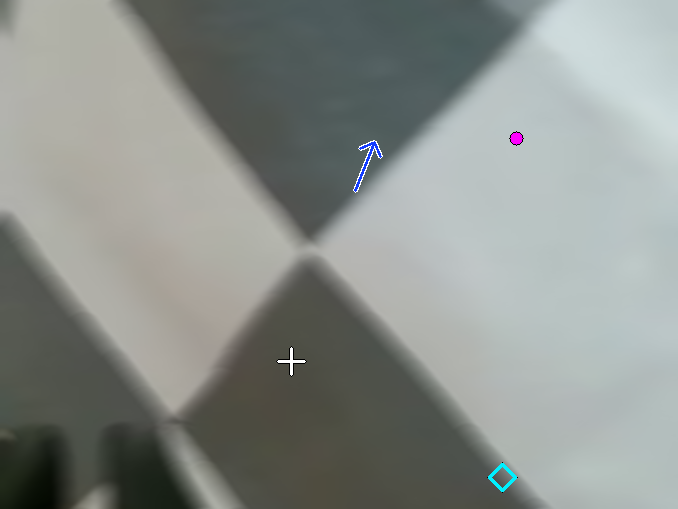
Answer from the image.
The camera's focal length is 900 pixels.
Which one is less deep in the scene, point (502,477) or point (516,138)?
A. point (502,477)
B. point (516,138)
B
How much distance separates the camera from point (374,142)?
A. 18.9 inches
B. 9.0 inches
B
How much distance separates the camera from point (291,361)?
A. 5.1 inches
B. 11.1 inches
B
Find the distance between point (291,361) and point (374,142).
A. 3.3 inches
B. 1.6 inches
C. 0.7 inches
A
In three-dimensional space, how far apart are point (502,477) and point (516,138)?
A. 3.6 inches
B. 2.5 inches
A
